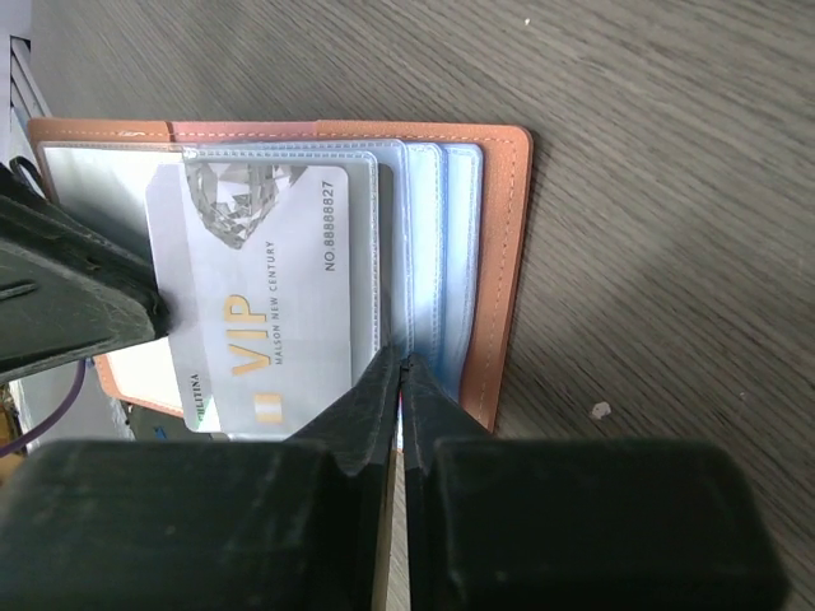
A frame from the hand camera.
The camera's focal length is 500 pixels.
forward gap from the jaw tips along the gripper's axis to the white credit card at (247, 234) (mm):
18
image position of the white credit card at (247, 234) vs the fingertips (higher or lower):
higher
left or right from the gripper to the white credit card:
left
